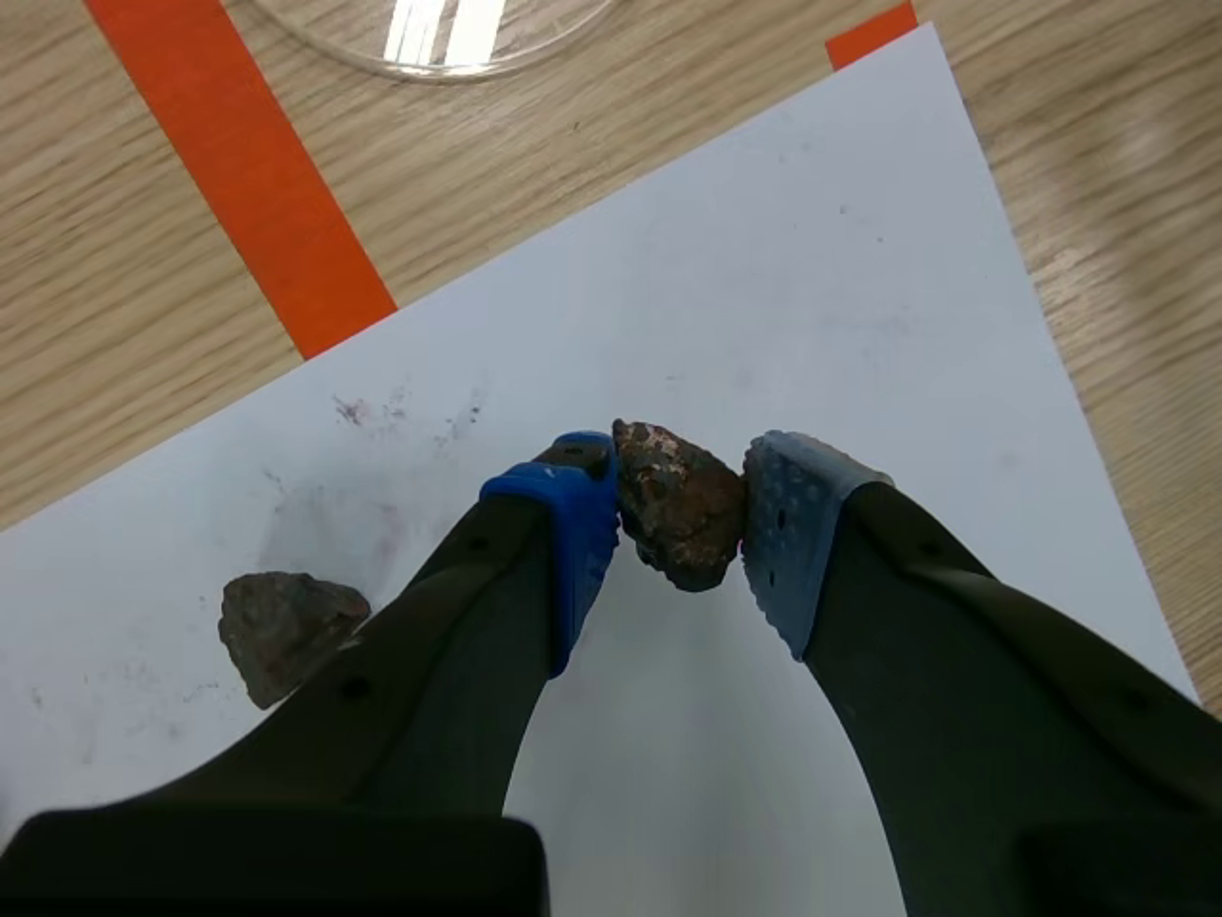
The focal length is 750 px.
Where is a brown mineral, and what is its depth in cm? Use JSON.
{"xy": [678, 503], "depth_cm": 12.9}
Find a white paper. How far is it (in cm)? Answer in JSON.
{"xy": [823, 285], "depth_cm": 15.3}
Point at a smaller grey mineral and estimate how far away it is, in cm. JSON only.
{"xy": [287, 631], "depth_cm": 12.8}
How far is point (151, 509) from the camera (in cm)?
14.2
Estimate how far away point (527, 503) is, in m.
0.111
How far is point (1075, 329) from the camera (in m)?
0.162
